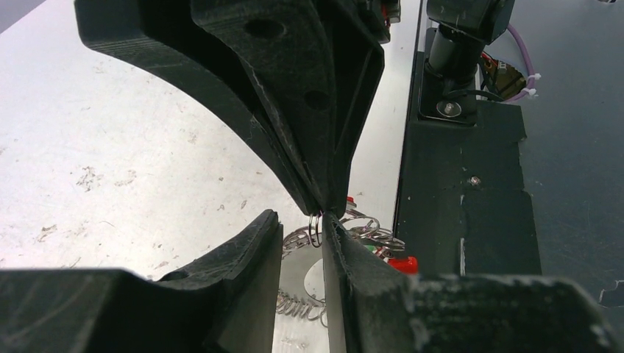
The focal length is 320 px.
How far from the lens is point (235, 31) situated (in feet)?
0.209

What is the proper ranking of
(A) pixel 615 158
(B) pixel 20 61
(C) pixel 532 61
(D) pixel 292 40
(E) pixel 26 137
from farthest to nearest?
1. (B) pixel 20 61
2. (C) pixel 532 61
3. (E) pixel 26 137
4. (A) pixel 615 158
5. (D) pixel 292 40

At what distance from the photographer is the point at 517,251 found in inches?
11.79

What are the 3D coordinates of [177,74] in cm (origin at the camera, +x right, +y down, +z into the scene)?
(-3.6, -2.9, 8.6)

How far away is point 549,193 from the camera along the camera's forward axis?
334 millimetres

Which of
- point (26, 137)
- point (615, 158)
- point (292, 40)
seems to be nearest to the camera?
point (292, 40)

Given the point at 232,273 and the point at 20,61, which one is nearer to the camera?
the point at 232,273

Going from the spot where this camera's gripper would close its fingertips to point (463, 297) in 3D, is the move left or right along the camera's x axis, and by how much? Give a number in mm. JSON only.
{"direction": "right", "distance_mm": 20}

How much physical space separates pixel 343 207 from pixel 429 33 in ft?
1.476

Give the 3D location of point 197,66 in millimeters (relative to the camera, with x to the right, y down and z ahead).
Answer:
(-28, -29, 80)

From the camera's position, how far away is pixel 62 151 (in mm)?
394

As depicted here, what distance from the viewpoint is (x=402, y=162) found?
0.366 metres

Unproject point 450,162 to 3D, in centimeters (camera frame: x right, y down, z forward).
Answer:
(15.9, -2.1, 36.0)

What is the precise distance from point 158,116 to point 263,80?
0.390m

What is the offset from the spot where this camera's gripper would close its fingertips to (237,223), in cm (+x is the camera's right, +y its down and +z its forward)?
(-7.0, 2.8, 17.9)

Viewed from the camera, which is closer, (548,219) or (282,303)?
(282,303)

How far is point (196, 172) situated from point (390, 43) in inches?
13.69

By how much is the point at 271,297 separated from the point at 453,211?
10.42 inches

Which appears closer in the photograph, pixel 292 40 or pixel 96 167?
pixel 292 40

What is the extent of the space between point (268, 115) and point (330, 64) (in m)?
0.033

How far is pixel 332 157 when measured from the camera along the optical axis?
11.8 cm

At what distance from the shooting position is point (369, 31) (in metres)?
0.105

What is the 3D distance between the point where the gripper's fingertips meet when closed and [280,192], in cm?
20.0

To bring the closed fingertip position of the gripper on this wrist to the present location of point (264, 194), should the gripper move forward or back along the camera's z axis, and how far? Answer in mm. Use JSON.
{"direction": "forward", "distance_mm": 197}

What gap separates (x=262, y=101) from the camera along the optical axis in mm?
97

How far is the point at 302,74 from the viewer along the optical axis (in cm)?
8.0

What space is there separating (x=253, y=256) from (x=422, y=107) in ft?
1.213
